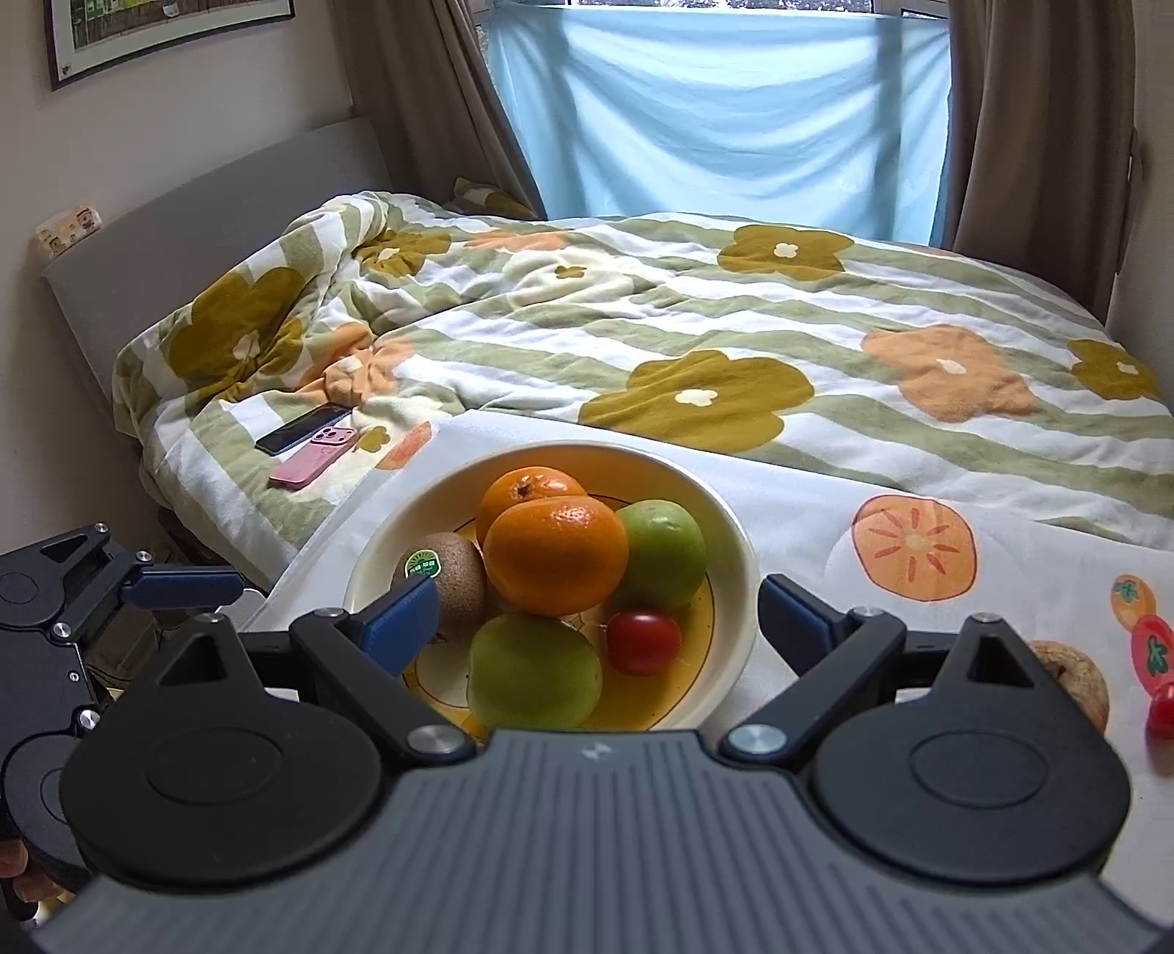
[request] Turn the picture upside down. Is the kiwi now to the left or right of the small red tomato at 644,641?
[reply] right
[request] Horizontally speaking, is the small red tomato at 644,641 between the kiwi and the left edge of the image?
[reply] no
